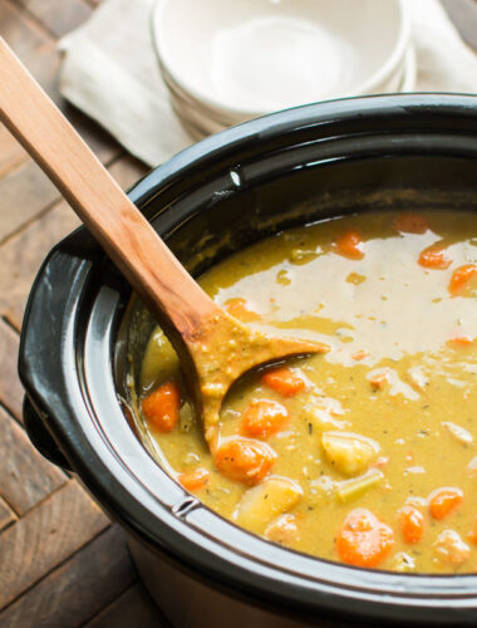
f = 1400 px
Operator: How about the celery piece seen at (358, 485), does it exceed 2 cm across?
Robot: no
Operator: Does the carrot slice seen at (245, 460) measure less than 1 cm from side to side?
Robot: no
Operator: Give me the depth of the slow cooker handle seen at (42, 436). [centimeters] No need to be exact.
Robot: The slow cooker handle seen at (42, 436) sits 60 cm from the camera.
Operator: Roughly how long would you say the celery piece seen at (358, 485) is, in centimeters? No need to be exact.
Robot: At its longest, the celery piece seen at (358, 485) measures roughly 2 cm.
